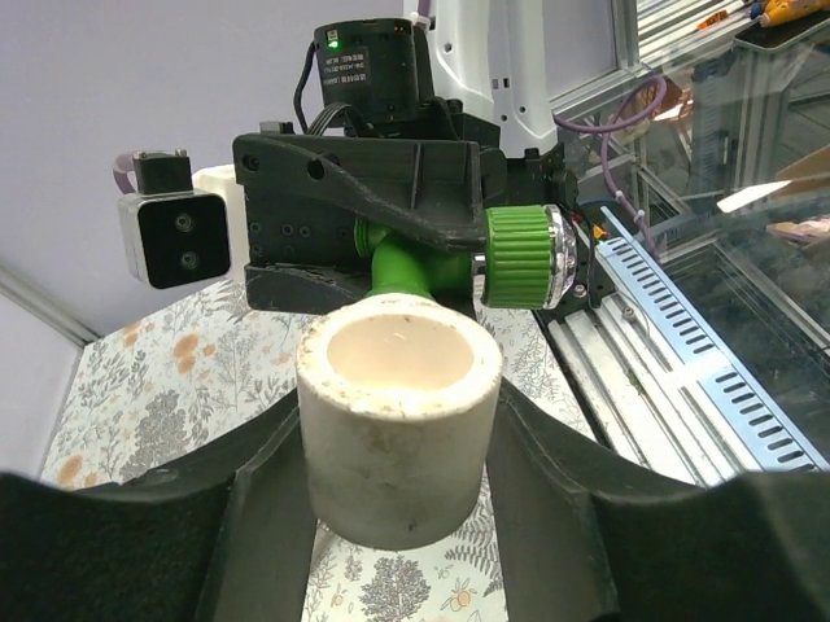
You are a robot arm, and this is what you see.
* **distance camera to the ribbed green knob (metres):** 0.169
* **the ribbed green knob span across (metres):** 0.032
